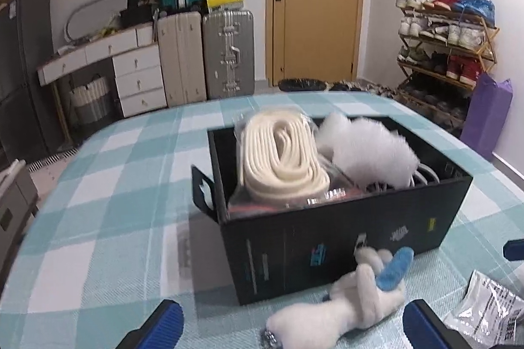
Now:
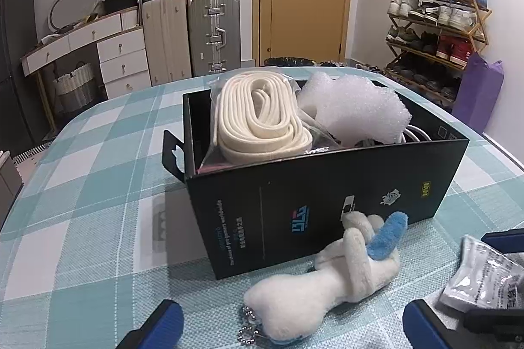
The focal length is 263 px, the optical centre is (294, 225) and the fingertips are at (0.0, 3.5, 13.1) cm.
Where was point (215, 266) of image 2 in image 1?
[239, 293]
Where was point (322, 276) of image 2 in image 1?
[336, 305]
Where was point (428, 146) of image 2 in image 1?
[435, 188]
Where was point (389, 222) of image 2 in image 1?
[397, 256]
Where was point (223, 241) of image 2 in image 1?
[249, 274]
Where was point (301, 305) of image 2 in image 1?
[316, 330]
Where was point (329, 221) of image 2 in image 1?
[343, 255]
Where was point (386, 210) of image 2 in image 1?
[394, 245]
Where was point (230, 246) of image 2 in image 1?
[255, 278]
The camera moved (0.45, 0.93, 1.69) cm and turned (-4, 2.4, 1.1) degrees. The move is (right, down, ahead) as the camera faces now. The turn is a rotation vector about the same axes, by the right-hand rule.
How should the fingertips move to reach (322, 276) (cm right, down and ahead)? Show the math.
Match in image 1: (336, 305)
Lens distortion: small
Corrected for the turn = (336, 305) rotated by (4, -2.4, -1.1) degrees = (325, 284)
Shift in y = 284 - 276 = 8 px, too small to triangulate
Estimated depth: about 13.0 cm
Right of the camera = (x - centre x) * depth / focal length = (322 - 294) * 13.0 / 263 = 1.4 cm
Down from the camera = (y - centre y) * depth / focal length = (276 - 225) * 13.0 / 263 = 2.5 cm
Offset = (right, down, depth) - fingertips = (1.4, 2.5, 13.0) - (0.0, 3.5, 13.1) = (1.4, -1.0, -0.1) cm
Between the fingers? yes
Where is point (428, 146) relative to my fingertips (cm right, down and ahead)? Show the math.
Match in image 1: (435, 188)
Lens distortion: too large to triangulate
Estimated depth: about 13.2 cm
Right of the camera: about 7.7 cm
Down from the camera: about -4.6 cm
Offset = (right, down, depth) - fingertips = (7.7, -4.6, 13.2) - (0.0, 3.5, 13.1) = (7.7, -8.1, 0.1) cm
Between the fingers? no
